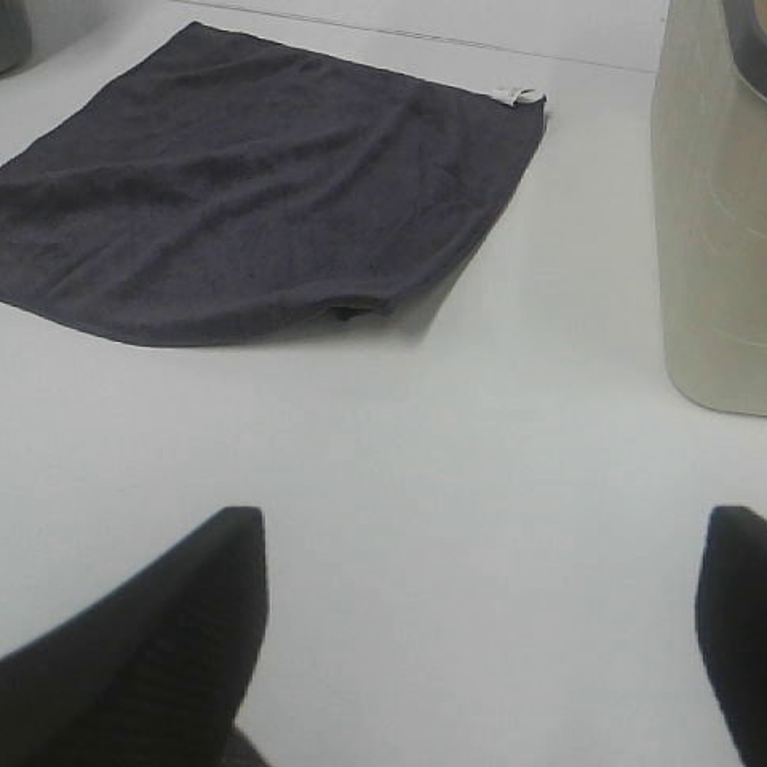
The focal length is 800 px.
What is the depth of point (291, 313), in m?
0.453
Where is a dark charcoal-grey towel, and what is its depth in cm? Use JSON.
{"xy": [250, 184], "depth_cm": 55.7}
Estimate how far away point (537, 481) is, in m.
0.416
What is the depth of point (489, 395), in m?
0.451
